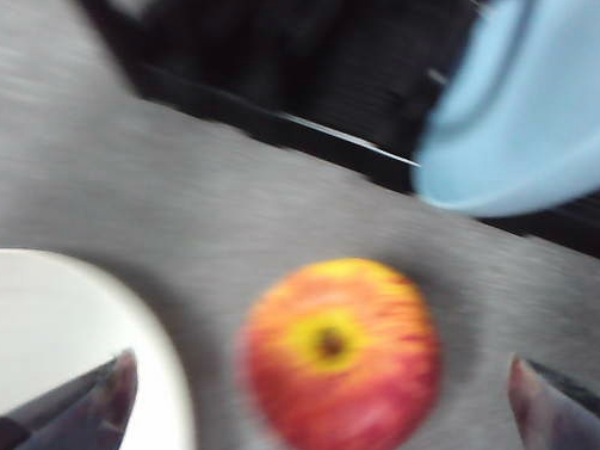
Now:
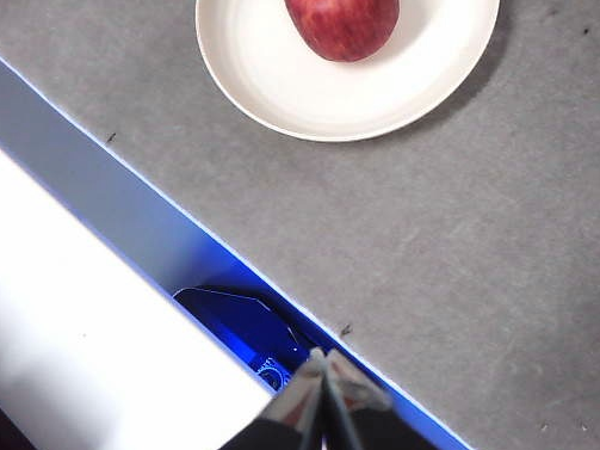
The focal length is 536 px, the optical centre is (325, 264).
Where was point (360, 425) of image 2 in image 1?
on the gripper
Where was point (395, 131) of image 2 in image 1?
out of view
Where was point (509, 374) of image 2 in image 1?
out of view
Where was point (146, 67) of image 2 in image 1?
out of view
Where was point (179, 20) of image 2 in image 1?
out of view
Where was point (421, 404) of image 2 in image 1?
out of view
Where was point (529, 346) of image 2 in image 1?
out of view
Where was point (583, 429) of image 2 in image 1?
out of view
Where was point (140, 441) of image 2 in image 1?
out of view
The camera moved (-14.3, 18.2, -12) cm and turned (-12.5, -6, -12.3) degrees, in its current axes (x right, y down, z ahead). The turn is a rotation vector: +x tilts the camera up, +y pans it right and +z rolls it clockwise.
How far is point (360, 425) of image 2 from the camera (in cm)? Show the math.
In image 1: it moves with the camera, so can't triangulate
Depth ~ 9.4 cm
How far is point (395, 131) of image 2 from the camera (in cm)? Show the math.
In image 1: out of view, so can't triangulate
Depth ~ 35.6 cm
